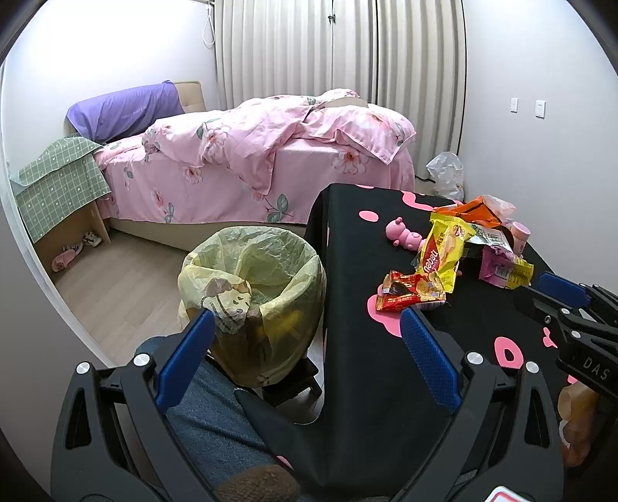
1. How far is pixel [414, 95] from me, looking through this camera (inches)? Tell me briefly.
70.8 inches from the camera.
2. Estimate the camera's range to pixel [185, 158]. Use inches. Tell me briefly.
That's 29.3 inches.
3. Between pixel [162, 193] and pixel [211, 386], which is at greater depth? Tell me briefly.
Pixel [162, 193], I'd say.
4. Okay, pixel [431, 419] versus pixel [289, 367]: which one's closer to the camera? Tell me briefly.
Pixel [431, 419], by the look of it.
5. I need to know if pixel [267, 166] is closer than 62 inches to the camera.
yes
